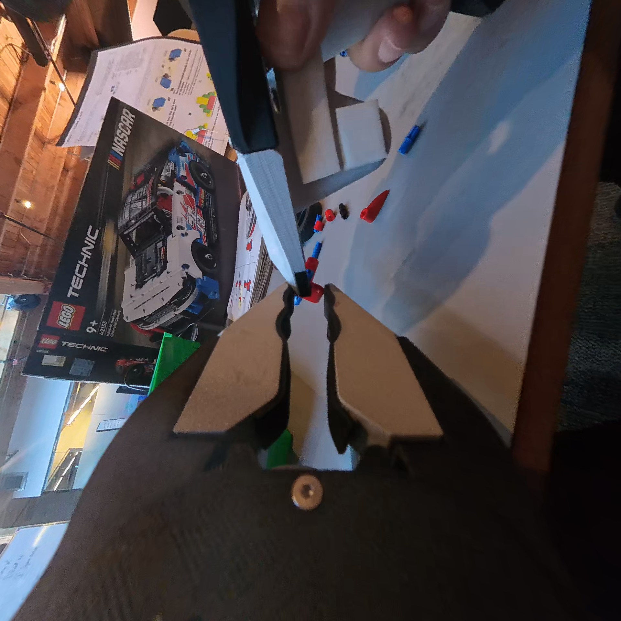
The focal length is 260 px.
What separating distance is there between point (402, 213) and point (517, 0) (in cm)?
10.3

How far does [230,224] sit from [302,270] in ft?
1.479

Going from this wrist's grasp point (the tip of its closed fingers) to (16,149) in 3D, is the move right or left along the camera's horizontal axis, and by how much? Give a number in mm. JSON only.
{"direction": "left", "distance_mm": 4497}

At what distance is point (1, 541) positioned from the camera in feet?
12.510

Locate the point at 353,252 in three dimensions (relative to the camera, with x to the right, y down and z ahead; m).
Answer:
(0.032, -0.043, 0.192)

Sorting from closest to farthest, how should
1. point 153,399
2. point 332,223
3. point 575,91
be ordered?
point 153,399 < point 575,91 < point 332,223

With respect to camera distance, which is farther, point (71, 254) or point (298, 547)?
point (71, 254)

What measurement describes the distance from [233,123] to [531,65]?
0.127 meters

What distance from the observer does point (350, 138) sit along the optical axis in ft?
0.326

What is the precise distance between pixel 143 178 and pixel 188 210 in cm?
8.1

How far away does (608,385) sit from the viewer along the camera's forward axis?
0.522 metres

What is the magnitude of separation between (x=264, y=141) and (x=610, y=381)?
777 millimetres

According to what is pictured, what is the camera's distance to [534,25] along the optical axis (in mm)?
112

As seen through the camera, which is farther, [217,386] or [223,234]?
[223,234]

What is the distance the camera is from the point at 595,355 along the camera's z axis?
0.545 meters

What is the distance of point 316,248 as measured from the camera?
0.236 m

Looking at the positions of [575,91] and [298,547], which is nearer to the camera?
[298,547]

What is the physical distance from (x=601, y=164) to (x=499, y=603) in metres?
0.138

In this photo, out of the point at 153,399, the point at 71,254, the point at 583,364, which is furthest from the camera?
the point at 583,364

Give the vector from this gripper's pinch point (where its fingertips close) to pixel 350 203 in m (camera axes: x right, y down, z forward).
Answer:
(0.033, -0.072, 0.060)

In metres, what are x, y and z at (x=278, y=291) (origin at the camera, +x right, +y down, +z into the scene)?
(-0.015, -0.009, 0.121)

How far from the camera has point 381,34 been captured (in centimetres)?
10.4

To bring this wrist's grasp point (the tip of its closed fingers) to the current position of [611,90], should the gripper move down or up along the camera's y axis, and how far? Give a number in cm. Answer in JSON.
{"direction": "up", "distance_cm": 6.5}

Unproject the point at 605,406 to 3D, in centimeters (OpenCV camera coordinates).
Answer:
(58.9, 19.2, 52.0)

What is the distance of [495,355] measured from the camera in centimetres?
9.6

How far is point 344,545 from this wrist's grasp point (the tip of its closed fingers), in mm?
122

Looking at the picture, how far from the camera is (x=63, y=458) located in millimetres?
4639
